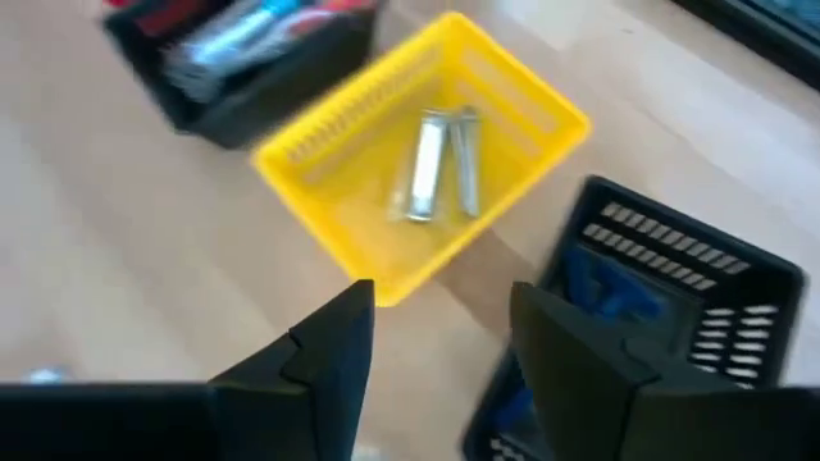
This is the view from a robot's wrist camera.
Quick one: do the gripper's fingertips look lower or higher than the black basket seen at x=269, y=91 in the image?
lower
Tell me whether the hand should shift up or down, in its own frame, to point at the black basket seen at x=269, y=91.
up
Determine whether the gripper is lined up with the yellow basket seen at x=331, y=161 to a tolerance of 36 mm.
no
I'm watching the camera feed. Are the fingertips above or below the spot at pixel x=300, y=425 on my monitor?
above
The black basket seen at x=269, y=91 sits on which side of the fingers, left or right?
left
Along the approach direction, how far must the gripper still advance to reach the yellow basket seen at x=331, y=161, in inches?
6.6 in
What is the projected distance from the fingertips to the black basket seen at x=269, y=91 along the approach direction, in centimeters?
17.6 cm
